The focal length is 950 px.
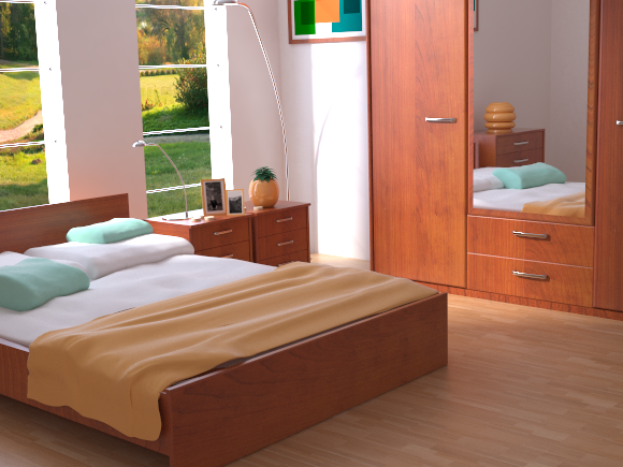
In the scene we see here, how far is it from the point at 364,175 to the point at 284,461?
310 cm

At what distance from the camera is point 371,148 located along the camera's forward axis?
16.9 ft

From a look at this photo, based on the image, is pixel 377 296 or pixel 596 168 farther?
pixel 596 168

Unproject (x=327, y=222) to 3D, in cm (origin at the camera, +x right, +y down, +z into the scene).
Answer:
(10, -7, 606)

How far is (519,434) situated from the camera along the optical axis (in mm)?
3065

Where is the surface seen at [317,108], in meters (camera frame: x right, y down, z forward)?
(0.04, -0.78, 5.97)

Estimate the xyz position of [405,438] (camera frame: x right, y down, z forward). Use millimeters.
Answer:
(302, 659, 3058)

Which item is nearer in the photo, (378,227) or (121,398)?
(121,398)

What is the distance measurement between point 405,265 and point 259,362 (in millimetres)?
2279

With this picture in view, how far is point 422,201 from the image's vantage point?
499 centimetres

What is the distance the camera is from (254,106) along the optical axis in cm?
598

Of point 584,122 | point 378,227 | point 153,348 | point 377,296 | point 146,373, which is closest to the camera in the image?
point 146,373

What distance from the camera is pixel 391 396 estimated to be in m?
3.45

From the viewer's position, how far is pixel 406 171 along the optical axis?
5026 mm

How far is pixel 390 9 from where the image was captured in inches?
195

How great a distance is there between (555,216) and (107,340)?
2351 millimetres

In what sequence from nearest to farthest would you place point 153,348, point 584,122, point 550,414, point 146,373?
point 146,373
point 153,348
point 550,414
point 584,122

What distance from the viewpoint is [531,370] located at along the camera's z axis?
3.69 metres

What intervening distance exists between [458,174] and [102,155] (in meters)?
1.90

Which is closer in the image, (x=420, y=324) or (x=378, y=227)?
(x=420, y=324)

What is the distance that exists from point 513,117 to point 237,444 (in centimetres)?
236

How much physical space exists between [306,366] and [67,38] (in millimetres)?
2603

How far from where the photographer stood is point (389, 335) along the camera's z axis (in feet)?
11.4
